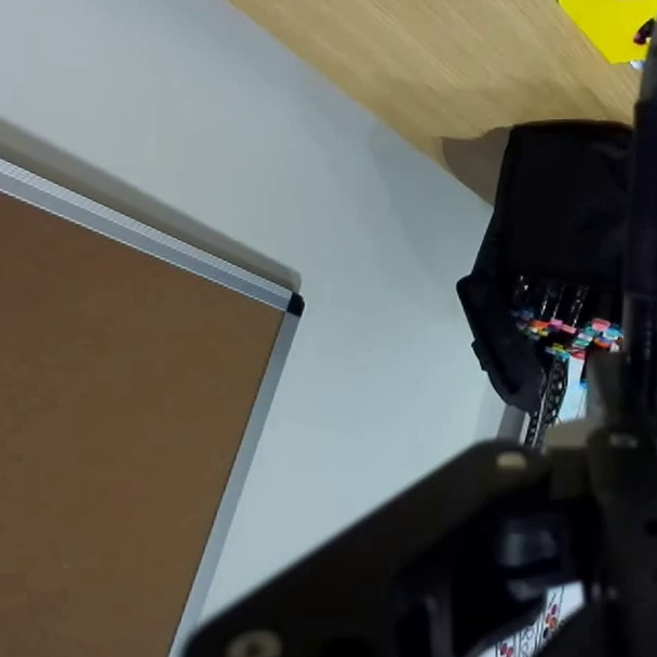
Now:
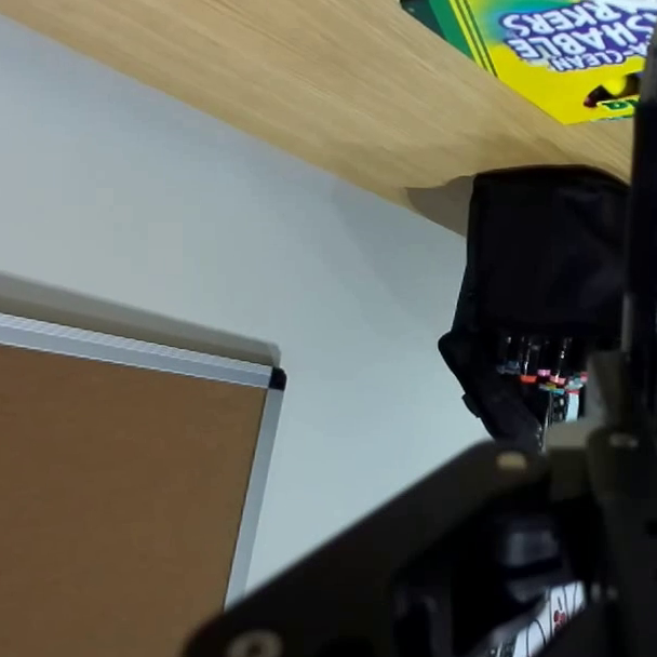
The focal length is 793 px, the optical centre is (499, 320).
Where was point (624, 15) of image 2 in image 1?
out of view
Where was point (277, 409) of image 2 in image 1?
[291, 334]
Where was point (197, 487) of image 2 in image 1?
[207, 392]
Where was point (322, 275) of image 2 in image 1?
[350, 214]
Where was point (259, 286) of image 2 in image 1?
[291, 212]
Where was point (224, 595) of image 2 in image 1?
[217, 505]
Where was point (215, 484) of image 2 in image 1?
[224, 393]
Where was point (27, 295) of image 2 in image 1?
[77, 172]
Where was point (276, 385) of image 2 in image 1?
[293, 310]
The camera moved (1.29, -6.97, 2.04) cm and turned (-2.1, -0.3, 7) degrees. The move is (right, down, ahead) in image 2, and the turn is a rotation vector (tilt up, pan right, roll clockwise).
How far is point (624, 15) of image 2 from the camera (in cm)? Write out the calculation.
In image 1: out of view, so can't triangulate
Estimated depth ≈ 33.5 cm
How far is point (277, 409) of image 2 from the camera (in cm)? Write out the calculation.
In image 1: (291, 334)
Lens distortion: small
With the camera's turn undone = (291, 334) rotated by (2.1, 0.3, -7) degrees = (297, 330)
Disparity in y = 330 − 409 = -79 px
Pixels from centre = 330 − 320 = 10 px
Depth = (focal length × move down − pixels from centre × move ahead) / disparity = (793 × (-6.97) − 10 × 2.04) / (-79) = (-5527.21 − 20.4) / (-79) = -5547.61 / (-79) = 70.2 cm
